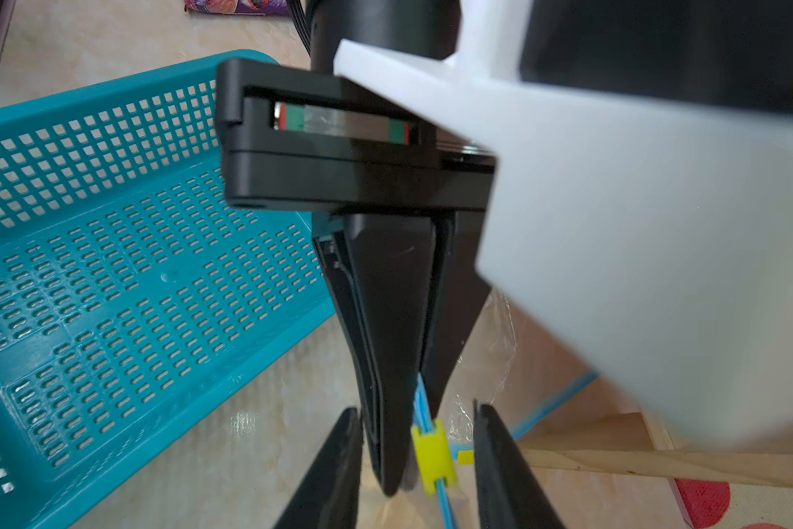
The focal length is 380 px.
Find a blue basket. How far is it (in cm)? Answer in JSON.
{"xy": [85, 302], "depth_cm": 33.6}
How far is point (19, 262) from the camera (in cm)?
33.1
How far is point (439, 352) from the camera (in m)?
0.11
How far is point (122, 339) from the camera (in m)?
0.33
